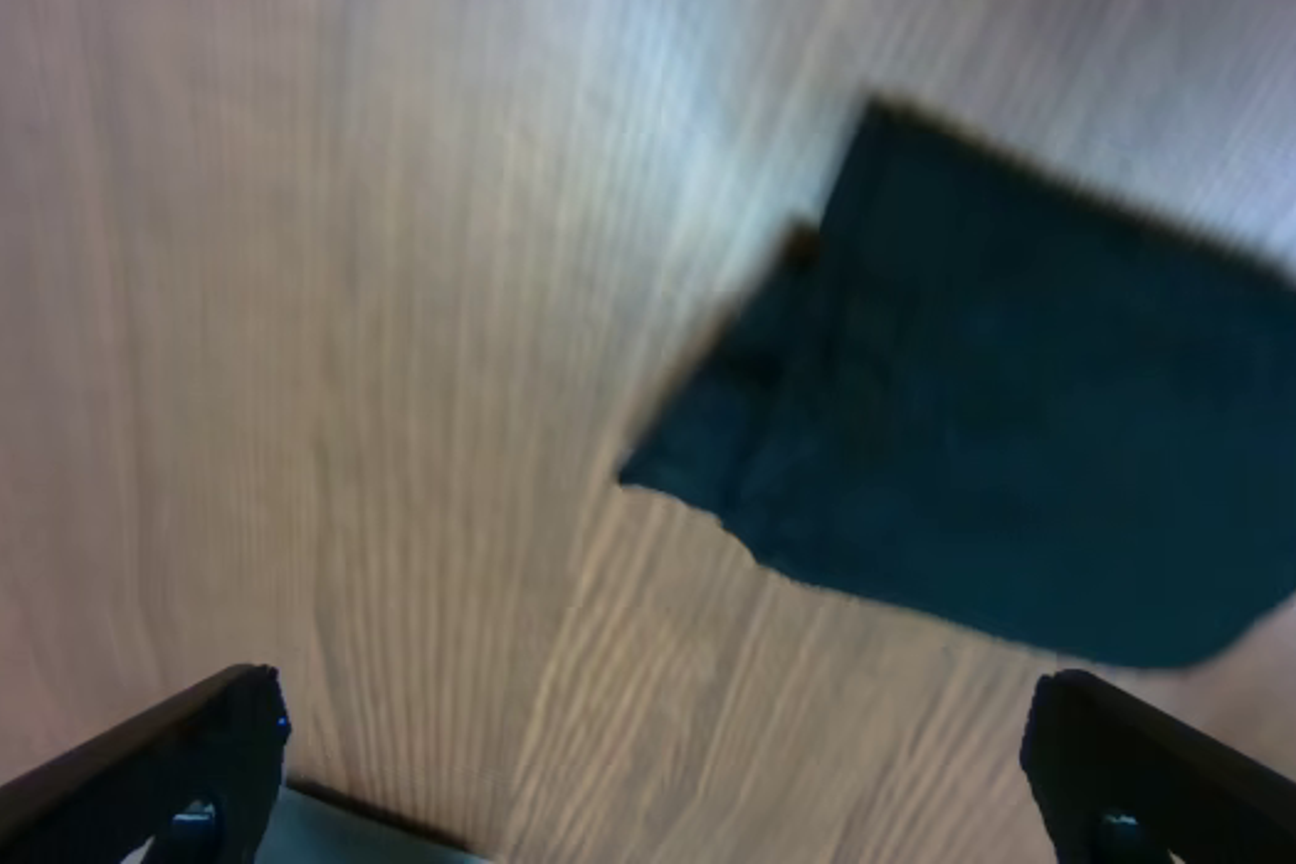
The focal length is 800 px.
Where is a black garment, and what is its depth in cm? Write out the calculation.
Location: (1020, 423)
Edge pixels: (967, 624), (1137, 221)
Span in the image = √((1137 − 967)² + (624 − 221)²) = 437 px
Physical span ≈ 13.4 cm
Depth = focal length × physical span ÷ span in the image = 800 × 13.4 ÷ 437 = 24.5 cm
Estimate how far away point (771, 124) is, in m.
0.24
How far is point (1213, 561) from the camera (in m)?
0.24
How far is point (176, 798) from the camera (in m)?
0.07
